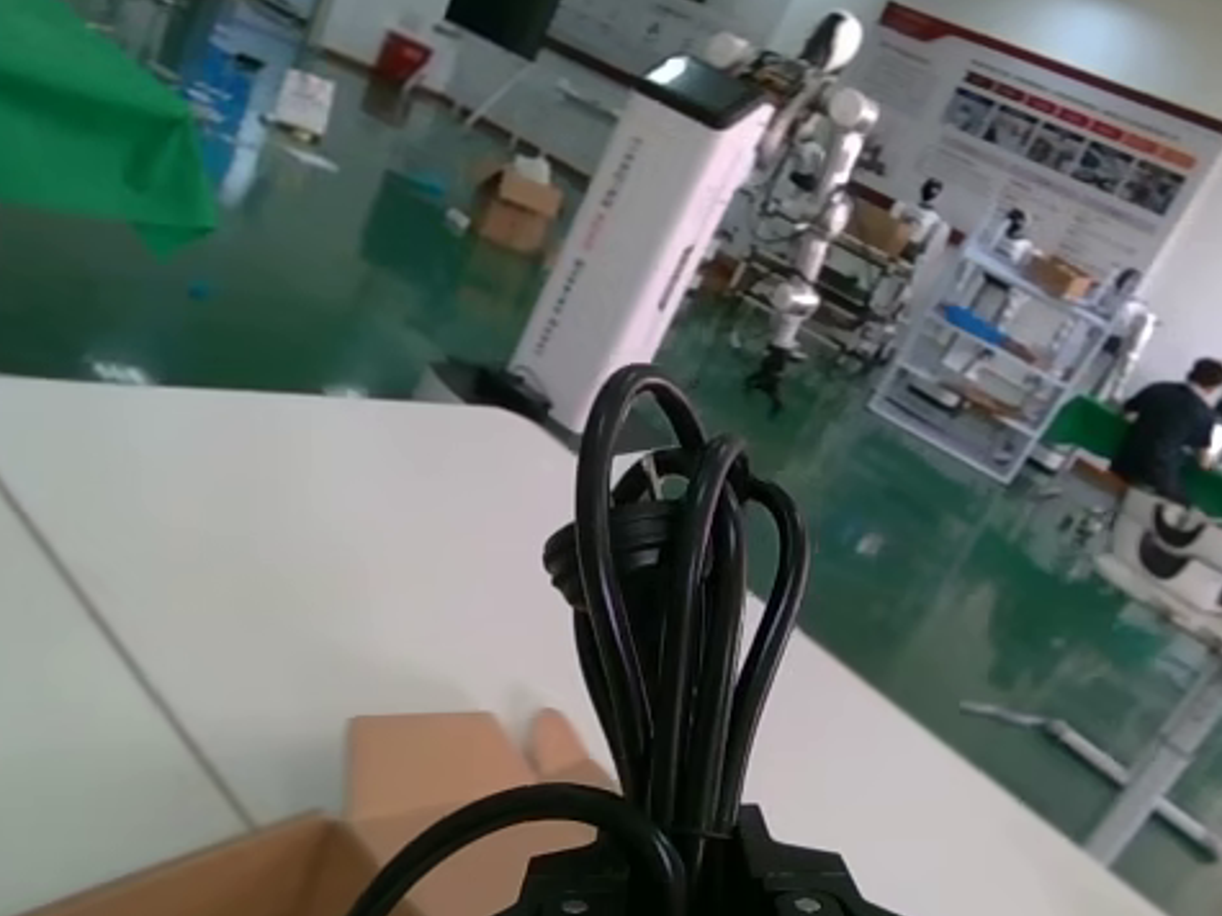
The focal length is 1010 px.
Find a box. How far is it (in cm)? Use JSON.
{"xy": [515, 212], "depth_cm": 608.2}
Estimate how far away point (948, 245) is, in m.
6.417
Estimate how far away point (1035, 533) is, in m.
5.376
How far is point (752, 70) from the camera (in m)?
2.630
